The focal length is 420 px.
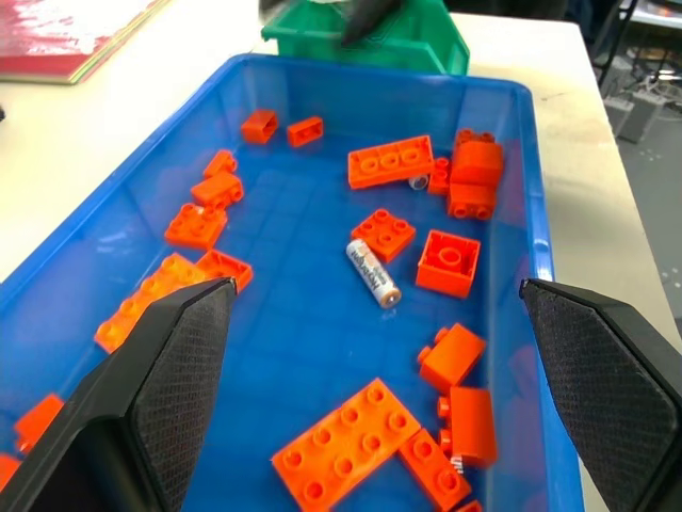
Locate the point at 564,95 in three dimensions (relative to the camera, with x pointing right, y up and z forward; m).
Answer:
(0.235, 0.174, 0.443)

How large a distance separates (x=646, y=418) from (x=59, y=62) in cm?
57.7

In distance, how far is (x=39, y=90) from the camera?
449 mm

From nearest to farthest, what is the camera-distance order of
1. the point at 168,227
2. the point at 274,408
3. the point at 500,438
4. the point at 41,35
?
the point at 500,438 < the point at 274,408 < the point at 168,227 < the point at 41,35

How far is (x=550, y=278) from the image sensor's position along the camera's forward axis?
18.7 cm

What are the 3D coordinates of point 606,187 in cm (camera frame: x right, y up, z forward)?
(21.0, 5.7, 33.2)

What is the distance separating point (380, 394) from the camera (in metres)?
0.196

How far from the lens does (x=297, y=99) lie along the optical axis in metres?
0.353

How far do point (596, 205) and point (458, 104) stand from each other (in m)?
0.129

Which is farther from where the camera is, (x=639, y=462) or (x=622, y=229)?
(x=622, y=229)

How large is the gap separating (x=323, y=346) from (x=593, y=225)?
21.5cm

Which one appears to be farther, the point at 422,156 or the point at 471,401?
the point at 422,156

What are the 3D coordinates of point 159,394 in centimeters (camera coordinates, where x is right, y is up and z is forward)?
(-2.7, -2.0, 6.3)

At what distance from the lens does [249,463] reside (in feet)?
0.612

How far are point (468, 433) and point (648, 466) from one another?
131 millimetres

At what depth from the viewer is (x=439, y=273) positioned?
236 millimetres

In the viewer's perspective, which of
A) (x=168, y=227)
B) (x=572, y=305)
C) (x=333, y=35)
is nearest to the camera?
(x=572, y=305)

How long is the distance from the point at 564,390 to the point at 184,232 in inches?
9.51

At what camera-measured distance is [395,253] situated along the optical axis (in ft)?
0.870

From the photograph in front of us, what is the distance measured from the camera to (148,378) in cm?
6.1

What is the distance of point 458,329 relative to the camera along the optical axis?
0.217m

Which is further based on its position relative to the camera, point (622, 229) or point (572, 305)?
point (622, 229)
